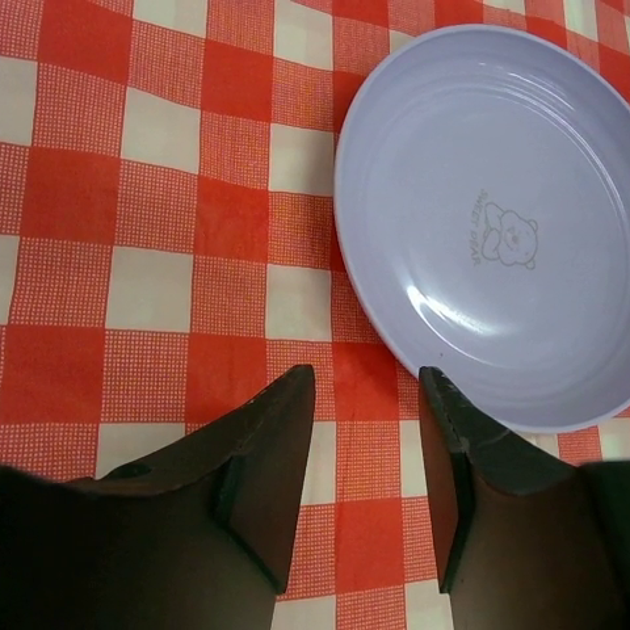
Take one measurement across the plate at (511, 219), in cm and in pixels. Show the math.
True size ≈ 19.2 cm
Edge pixels: (397, 50), (621, 408)
Apparent size = sqrt((621 - 397)^2 + (408 - 50)^2) = 422 px
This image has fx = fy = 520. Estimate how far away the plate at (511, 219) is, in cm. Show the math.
Depth = focal length * true size / apparent size = 520 * 19.2 / 422 = 23.7 cm
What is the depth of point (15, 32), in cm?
18.4
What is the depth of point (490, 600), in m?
0.066
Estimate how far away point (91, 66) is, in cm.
19.3
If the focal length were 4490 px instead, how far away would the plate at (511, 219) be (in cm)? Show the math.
Depth = focal length * true size / apparent size = 4490 * 19.2 / 422 = 204.3 cm
